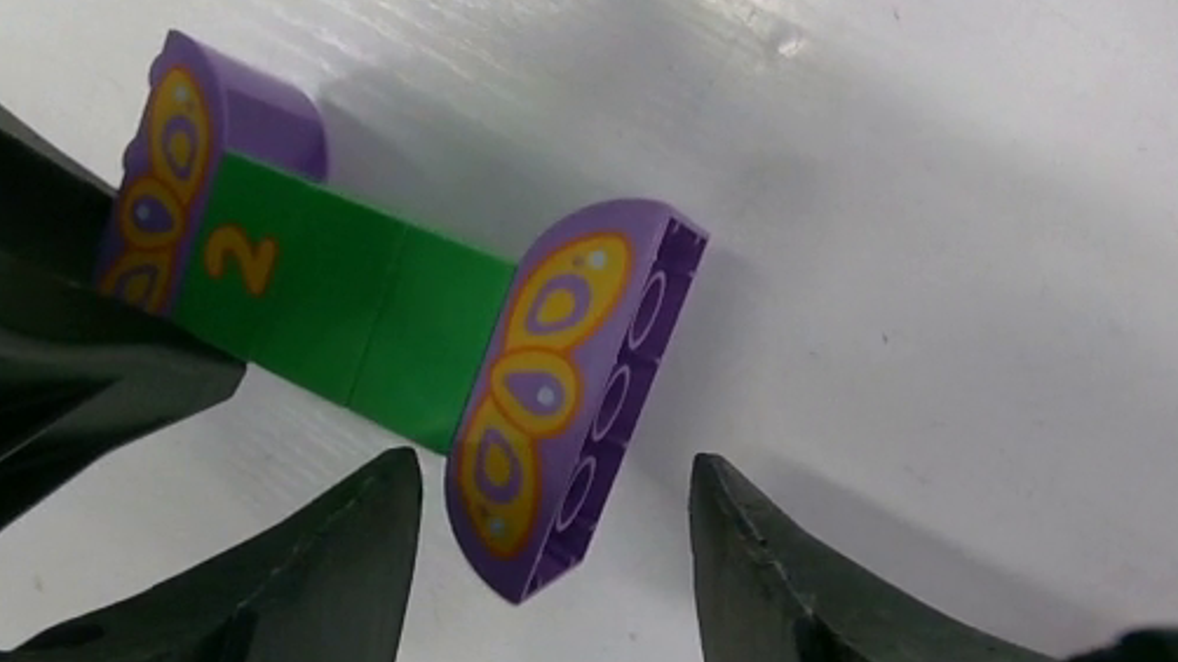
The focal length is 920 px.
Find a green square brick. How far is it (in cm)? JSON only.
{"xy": [449, 292], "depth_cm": 14.1}
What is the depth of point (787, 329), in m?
0.180
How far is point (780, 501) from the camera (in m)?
0.186
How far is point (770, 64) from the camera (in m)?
0.172
